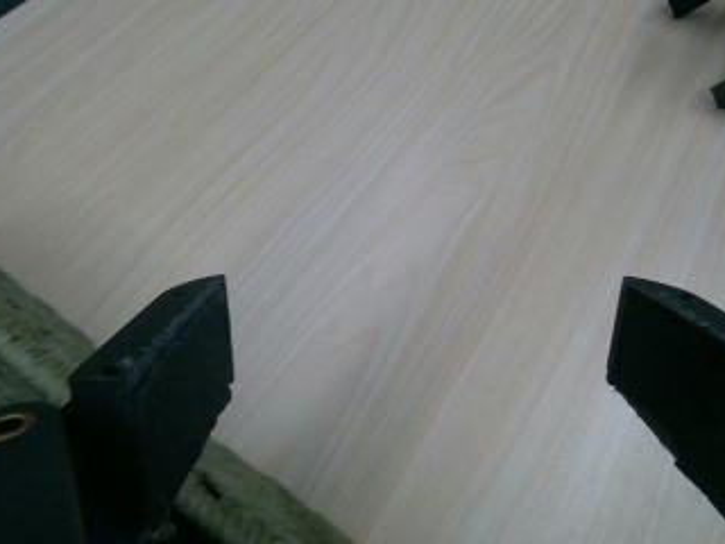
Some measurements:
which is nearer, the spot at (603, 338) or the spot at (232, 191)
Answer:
spot at (603, 338)
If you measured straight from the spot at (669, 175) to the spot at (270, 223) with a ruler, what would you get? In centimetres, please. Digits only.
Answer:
24.6
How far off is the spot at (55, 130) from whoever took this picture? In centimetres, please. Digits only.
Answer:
31.9
